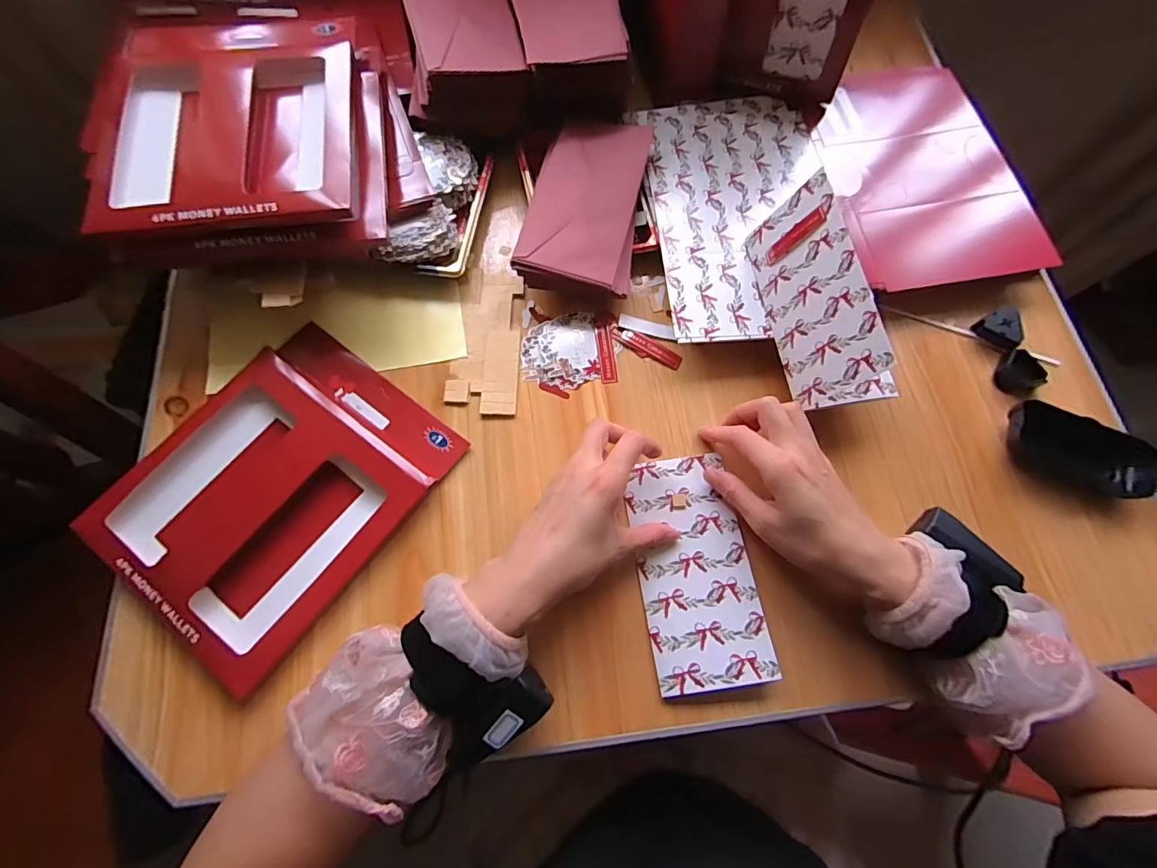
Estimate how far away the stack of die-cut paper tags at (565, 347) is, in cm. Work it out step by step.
Edge pixels: (520, 353), (598, 353)
Physical size ≈ 7.1 cm
Size in pixels = 598 - 520 = 78 px
Focal length ≈ 490 px
Depth = focal length × physical size / size in pixels = 490 × 7.1 / 78 = 44.6 cm
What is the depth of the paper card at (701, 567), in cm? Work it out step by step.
Edge pixels: (676, 458), (722, 692)
Physical size ≈ 18.5 cm
Size in pixels = √((722 - 676)² + (692 - 458)²) = 238 px
Depth = focal length × physical size / size in pixels = 490 × 18.5 / 238 = 38.1 cm
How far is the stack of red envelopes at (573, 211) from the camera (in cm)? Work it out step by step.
Edge pixels: (593, 124), (567, 291)
Physical size ≈ 16.1 cm
Size in pixels = √((593 - 567)² + (291 - 124)²) = 169 px
Depth = focal length × physical size / size in pixels = 490 × 16.1 / 169 = 46.7 cm
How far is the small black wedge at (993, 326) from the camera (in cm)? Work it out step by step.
Edge pixels: (969, 328), (1023, 328)
Physical size ≈ 5.0 cm
Size in pixels = 1023 - 969 = 54 px
Depth = focal length × physical size / size in pixels = 490 × 5.0 / 54 = 45.4 cm
